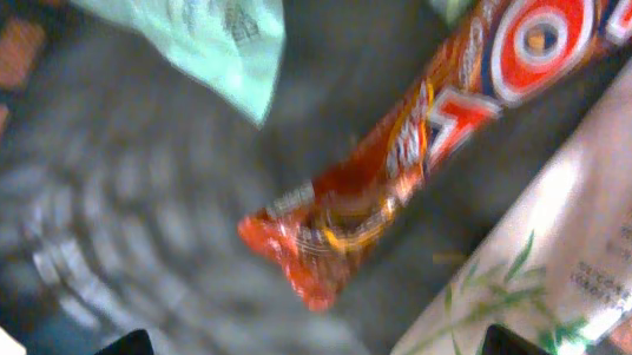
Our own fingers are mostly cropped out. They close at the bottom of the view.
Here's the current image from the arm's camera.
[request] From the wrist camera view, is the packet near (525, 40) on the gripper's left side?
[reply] no
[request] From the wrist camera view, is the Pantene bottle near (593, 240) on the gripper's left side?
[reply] no
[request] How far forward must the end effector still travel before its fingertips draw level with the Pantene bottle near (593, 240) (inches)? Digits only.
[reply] 0.9
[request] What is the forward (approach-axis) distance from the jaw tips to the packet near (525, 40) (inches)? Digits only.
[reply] 1.5
